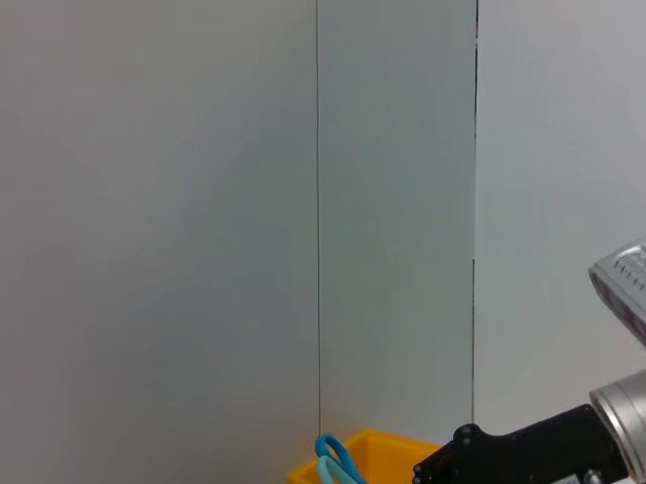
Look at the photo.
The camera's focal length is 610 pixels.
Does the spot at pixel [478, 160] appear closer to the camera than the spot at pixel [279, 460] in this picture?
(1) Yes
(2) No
2
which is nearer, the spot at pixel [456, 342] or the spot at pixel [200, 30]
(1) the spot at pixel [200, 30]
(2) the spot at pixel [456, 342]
1
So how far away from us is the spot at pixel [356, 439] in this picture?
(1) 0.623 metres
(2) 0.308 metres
1
